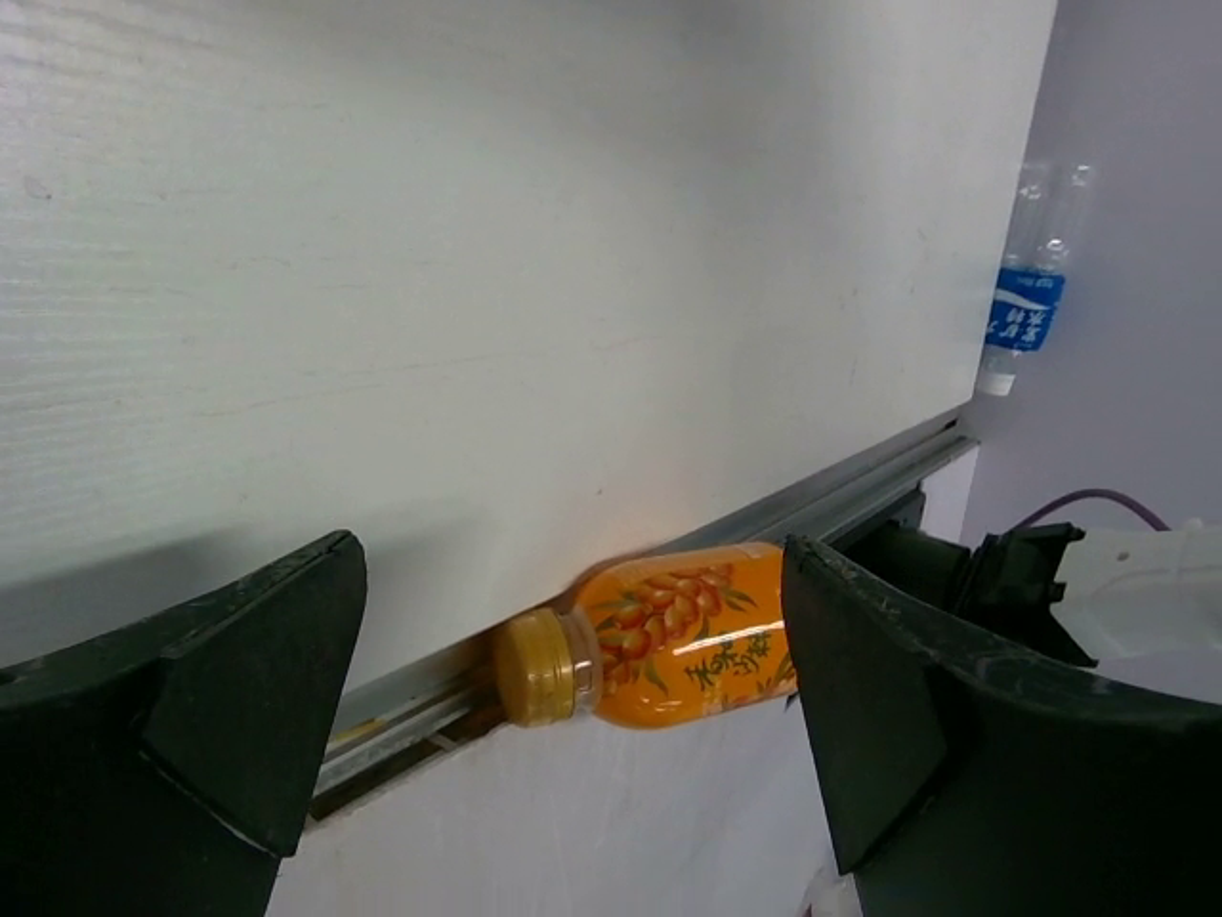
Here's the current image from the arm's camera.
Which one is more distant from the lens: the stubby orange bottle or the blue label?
the blue label
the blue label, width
2.0 inches
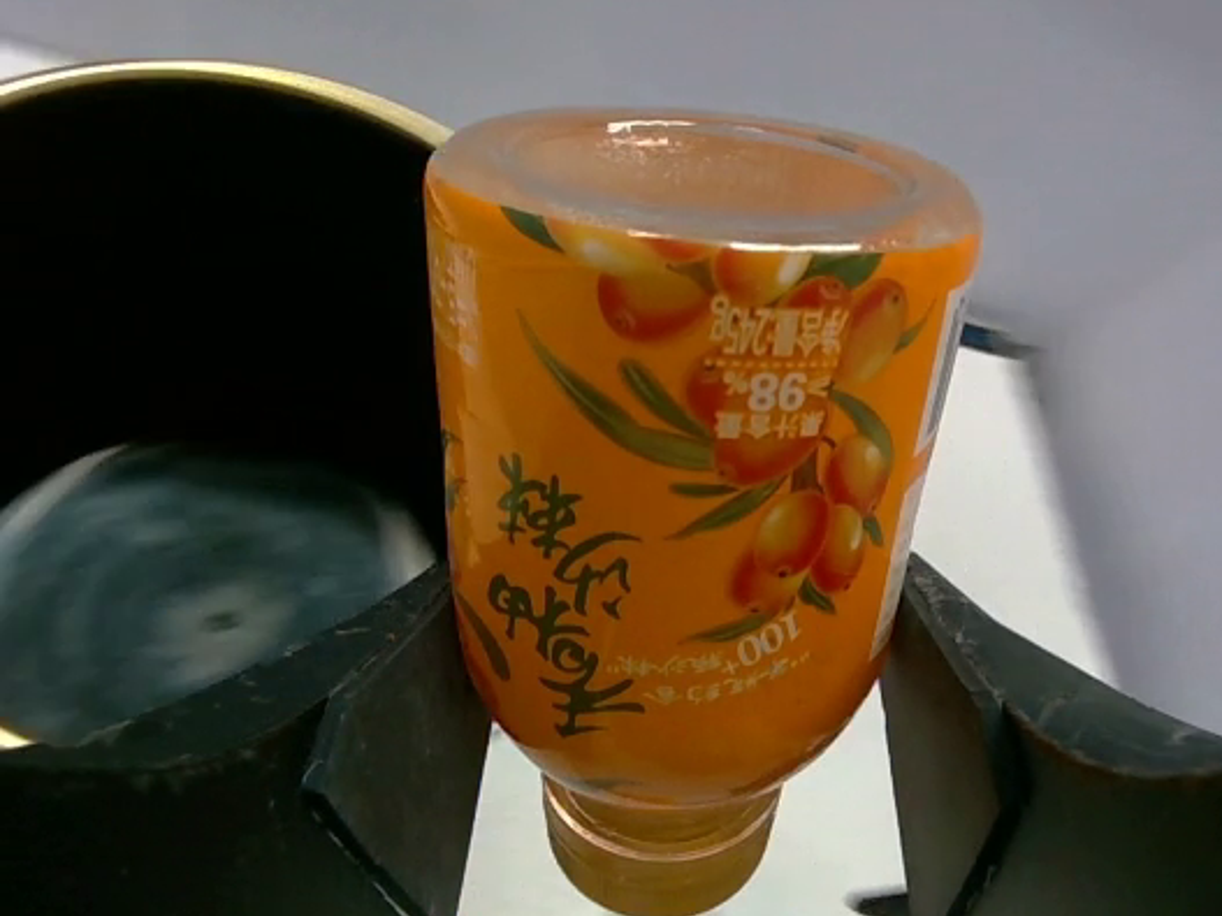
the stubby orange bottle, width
2.2 inches
